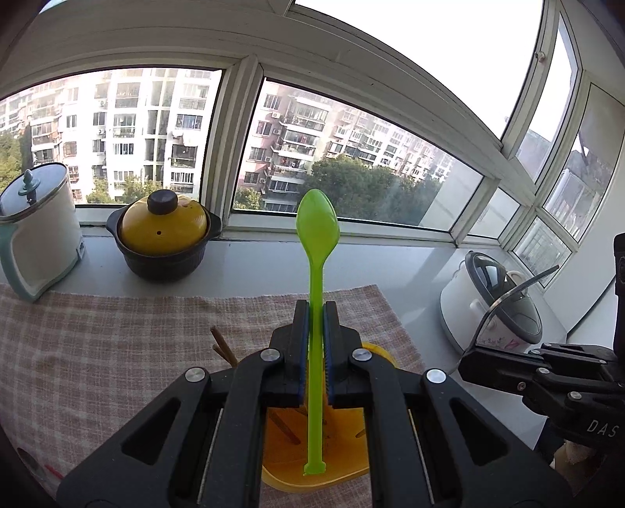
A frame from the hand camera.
- 3D dist point (430, 334) to point (357, 354): 0.45 m.
- point (231, 215) camera distance: 0.50 m.
- farther-by point (184, 181) vs point (357, 354): 0.34 m.
